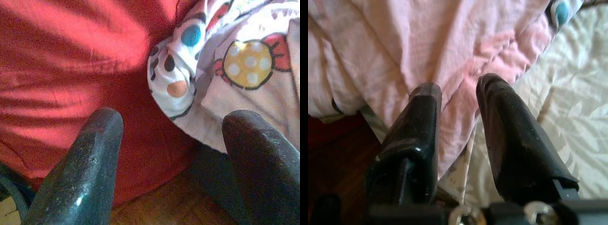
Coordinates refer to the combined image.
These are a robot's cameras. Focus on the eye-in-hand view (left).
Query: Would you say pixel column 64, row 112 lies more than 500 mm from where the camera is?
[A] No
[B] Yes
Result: [A] No
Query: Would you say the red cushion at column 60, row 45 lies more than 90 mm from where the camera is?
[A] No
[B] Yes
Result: [B] Yes
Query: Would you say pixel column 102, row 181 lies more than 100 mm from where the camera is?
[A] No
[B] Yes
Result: [A] No
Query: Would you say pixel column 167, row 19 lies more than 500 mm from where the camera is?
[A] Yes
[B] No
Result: [B] No
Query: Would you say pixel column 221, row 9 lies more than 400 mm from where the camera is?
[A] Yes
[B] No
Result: [B] No
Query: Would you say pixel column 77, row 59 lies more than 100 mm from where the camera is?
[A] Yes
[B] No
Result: [A] Yes
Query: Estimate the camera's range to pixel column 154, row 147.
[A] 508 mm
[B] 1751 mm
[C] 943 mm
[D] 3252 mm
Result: [A] 508 mm
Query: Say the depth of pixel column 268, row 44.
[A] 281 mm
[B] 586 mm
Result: [A] 281 mm
